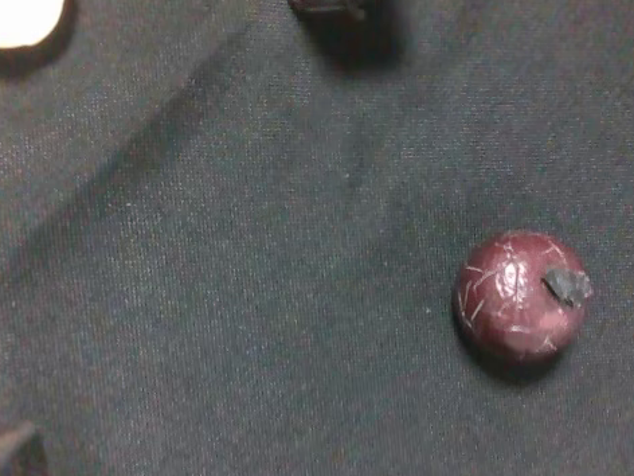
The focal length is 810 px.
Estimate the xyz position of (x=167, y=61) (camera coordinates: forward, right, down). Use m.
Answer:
(0.368, -0.067, -0.079)

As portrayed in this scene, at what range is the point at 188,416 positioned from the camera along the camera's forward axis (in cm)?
36.1

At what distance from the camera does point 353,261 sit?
1.257 feet

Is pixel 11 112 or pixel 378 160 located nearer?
pixel 11 112

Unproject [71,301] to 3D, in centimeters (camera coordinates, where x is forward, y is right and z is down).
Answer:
(35.3, -10.6, 2.8)

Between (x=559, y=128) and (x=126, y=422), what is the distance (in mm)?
254

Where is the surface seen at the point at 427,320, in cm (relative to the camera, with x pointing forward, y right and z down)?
(39.0, 5.4, 4.0)

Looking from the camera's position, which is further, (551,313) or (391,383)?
(391,383)

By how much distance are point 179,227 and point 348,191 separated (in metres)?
0.08

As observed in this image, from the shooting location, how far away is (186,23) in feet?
1.22

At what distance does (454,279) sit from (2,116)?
218 mm

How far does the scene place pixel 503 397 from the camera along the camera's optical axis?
39.7 cm

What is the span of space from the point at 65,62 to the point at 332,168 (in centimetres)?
12.6

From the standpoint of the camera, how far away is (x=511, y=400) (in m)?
0.40

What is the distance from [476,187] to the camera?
0.40m

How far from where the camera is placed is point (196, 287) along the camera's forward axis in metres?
0.36

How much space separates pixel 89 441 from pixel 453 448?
0.559ft

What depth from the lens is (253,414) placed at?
36.8 cm

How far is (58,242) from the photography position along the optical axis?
0.35m

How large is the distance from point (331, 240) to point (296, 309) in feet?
0.12

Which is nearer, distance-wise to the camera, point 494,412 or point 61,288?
point 61,288
